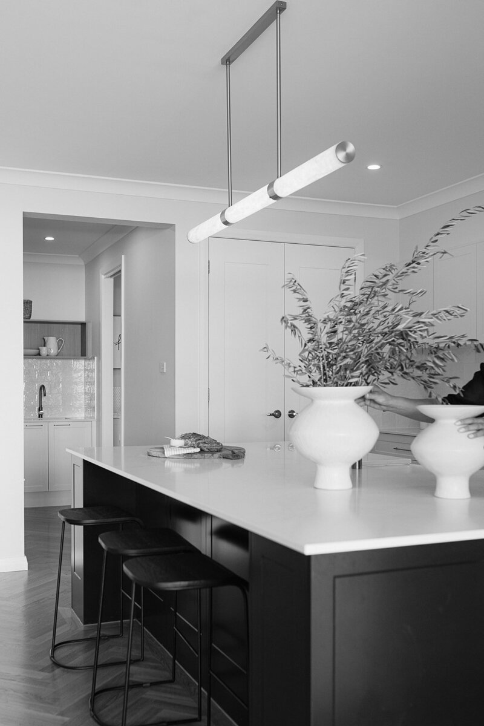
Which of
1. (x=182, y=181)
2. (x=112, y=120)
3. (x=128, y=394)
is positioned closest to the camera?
(x=112, y=120)

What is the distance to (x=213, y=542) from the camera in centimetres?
277

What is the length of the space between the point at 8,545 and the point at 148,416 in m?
1.60

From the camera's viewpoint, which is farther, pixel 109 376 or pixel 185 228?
pixel 109 376

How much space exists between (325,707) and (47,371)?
23.2ft

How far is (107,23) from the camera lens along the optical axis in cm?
296

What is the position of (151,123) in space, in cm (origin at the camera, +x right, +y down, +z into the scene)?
(-51, -134, 409)

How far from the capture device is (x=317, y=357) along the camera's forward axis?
7.61ft

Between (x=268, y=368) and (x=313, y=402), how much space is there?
137 inches

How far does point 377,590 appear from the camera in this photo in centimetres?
170

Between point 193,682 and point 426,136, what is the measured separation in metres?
3.23

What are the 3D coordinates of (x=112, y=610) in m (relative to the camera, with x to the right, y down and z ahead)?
(-0.67, 1.28, 3.77)

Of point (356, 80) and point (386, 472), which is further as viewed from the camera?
point (356, 80)

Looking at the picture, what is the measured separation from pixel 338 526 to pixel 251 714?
60 cm

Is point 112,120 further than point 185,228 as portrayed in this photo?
No

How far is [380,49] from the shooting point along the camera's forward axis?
3.20 m

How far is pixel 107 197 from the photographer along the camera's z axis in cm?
523

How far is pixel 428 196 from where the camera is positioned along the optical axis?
18.6ft

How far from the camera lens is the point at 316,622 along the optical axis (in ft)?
5.34

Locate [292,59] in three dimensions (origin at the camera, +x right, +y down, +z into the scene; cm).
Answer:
(23, -137, 330)

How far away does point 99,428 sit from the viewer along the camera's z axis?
25.7 feet

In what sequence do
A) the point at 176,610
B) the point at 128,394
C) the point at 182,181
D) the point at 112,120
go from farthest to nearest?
the point at 128,394
the point at 182,181
the point at 112,120
the point at 176,610

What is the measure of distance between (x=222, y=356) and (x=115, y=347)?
3269 mm
